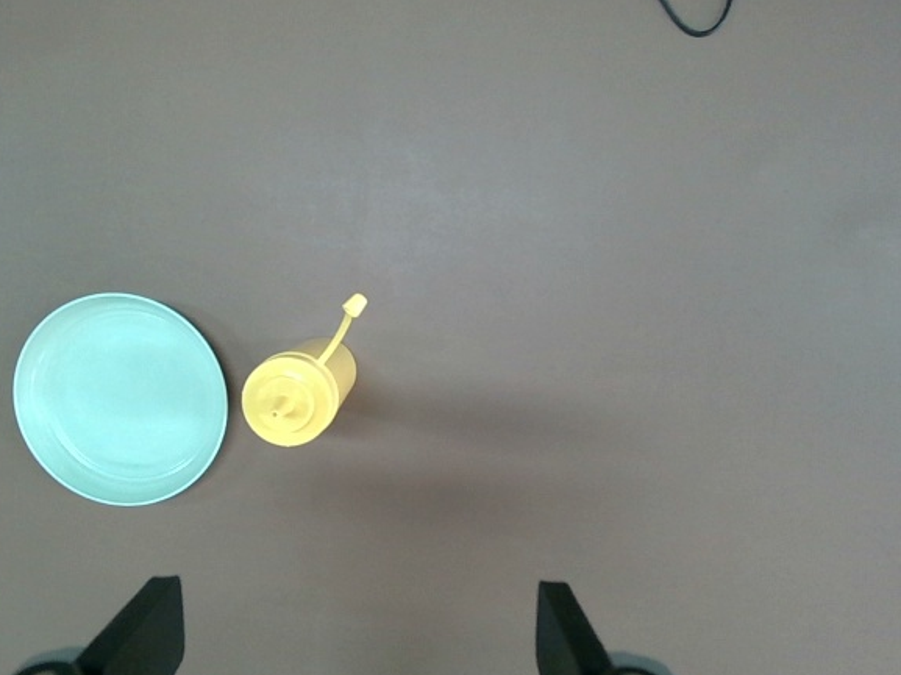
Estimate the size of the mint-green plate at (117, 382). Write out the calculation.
Actual size: about 19.5 cm
Opposite edges: (14, 400), (227, 400)
Apparent size = 227 - 14 = 213 px
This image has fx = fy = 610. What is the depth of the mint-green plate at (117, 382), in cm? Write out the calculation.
Distance from the camera = focal length * actual size / apparent size = 610 * 19.5 / 213 = 55.8 cm
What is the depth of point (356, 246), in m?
0.552
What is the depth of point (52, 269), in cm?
55.9
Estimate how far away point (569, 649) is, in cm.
11.8
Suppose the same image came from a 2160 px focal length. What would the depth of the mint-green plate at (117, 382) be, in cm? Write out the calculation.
Distance from the camera = focal length * actual size / apparent size = 2160 * 19.5 / 213 = 197.7 cm
